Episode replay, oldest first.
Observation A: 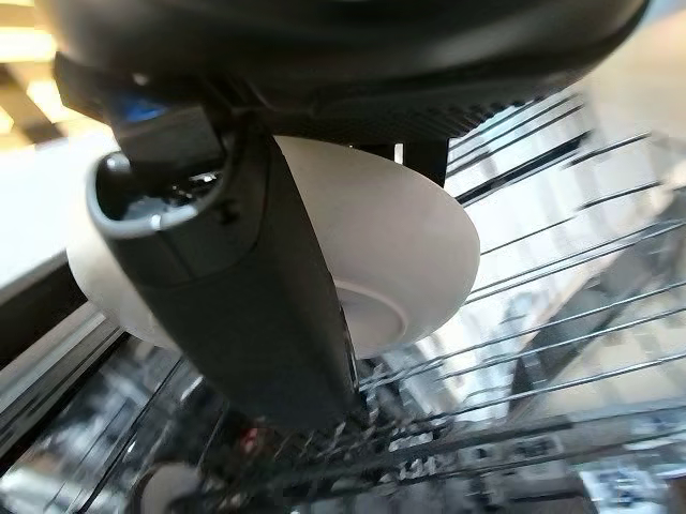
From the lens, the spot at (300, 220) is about 2.6 inches away.
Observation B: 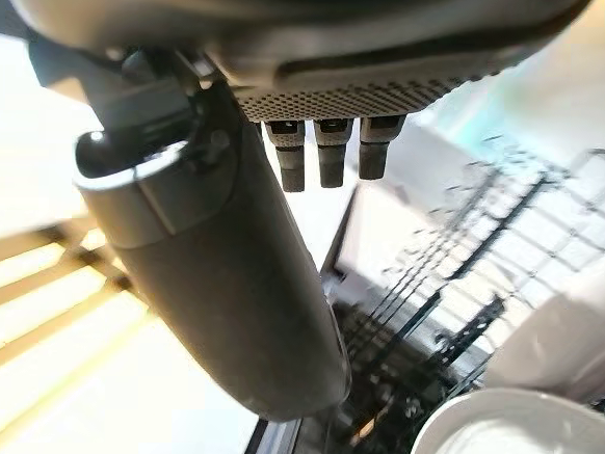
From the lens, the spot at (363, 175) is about 6.6 inches away.
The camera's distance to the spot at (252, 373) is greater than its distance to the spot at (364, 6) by 1.4 inches.
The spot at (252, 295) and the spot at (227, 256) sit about 0.5 inches from each other.
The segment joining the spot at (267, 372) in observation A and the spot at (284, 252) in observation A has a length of 1.2 inches.
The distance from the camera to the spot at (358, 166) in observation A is 3.9 inches.
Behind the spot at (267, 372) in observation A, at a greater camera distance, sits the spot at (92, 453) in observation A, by 3.8 inches.
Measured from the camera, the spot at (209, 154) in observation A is 2.0 inches away.
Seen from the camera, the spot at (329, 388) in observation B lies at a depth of 3.7 inches.
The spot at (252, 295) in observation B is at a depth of 2.6 inches.
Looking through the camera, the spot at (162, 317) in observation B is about 2.8 inches away.
